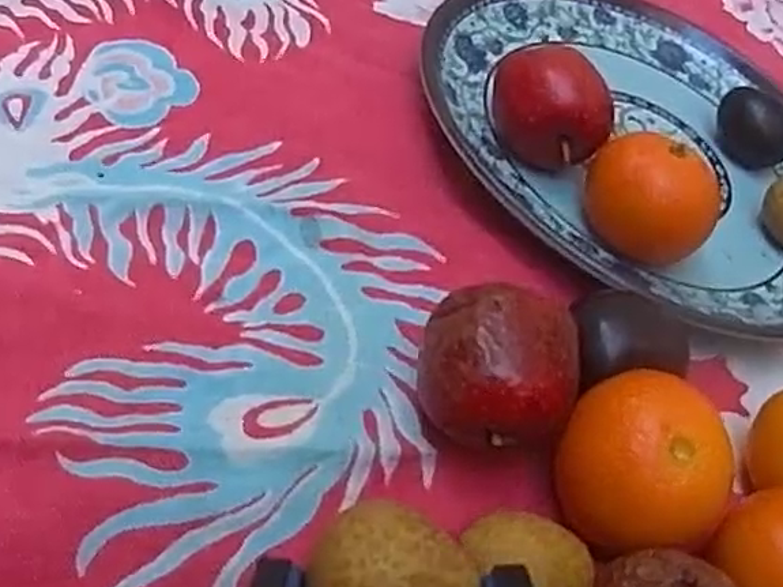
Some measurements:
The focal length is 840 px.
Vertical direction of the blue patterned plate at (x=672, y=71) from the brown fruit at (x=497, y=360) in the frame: up
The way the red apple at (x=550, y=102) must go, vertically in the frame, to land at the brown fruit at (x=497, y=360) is down.
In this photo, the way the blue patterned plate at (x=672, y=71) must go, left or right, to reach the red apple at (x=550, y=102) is left.
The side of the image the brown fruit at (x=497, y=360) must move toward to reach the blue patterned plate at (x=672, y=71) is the right.
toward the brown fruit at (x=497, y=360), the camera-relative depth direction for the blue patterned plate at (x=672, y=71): closer
